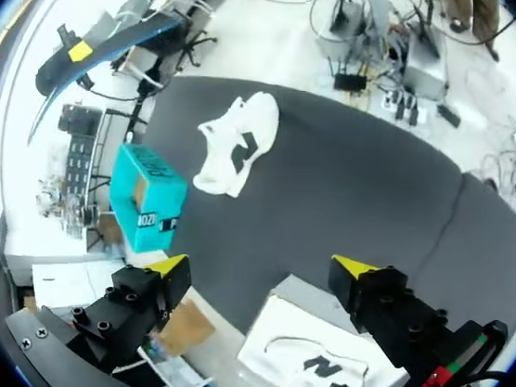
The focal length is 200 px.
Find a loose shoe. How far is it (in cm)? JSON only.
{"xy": [238, 143], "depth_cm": 43.9}
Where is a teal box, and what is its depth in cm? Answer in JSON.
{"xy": [149, 198], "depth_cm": 51.8}
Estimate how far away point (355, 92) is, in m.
0.954
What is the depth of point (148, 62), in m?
2.319
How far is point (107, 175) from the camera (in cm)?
260.4
